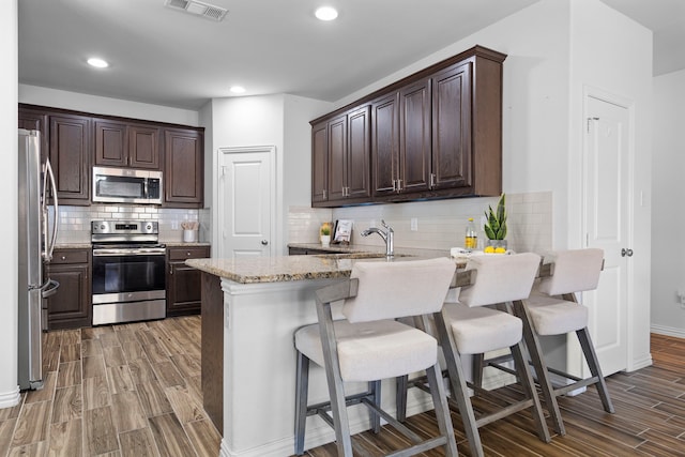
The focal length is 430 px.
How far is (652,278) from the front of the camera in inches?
167

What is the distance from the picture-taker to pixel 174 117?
550 cm

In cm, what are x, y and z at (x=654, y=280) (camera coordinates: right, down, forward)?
(311, 52, 424)

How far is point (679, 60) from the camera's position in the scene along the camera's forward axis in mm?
3855

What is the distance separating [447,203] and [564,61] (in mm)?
1351

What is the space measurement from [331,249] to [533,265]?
7.57ft

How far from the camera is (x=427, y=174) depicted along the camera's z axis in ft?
11.0

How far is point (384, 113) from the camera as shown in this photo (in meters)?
3.80

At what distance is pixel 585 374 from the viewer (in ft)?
9.21

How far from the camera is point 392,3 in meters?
2.92

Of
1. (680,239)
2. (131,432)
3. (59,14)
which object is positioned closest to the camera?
(131,432)

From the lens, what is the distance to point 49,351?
359 cm

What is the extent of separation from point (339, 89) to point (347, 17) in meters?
1.63

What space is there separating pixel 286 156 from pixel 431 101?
2.08 metres

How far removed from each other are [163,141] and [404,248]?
323 cm

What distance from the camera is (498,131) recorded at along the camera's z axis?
309cm

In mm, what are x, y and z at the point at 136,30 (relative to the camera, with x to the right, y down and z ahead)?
(-1609, -1546, 3318)

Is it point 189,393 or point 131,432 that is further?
point 189,393

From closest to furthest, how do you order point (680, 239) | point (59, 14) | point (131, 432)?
point (131, 432) < point (59, 14) < point (680, 239)

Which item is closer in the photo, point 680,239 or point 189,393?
point 189,393

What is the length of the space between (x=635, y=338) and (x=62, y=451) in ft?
12.3

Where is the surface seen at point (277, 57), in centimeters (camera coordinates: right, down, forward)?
(-59, -156, 386)
